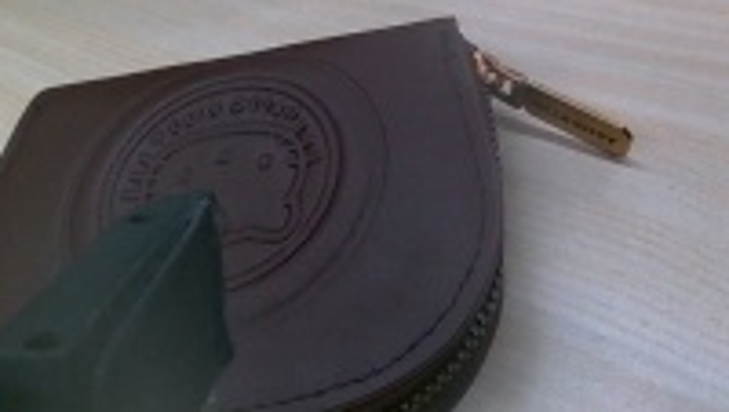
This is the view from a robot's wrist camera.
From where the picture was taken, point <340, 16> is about 20.9 cm away.
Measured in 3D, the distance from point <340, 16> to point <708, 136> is 9.9 cm.
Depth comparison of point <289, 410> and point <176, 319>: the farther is point <289, 410>.
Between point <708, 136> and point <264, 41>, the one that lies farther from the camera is point <264, 41>.
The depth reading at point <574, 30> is 18.3 cm.
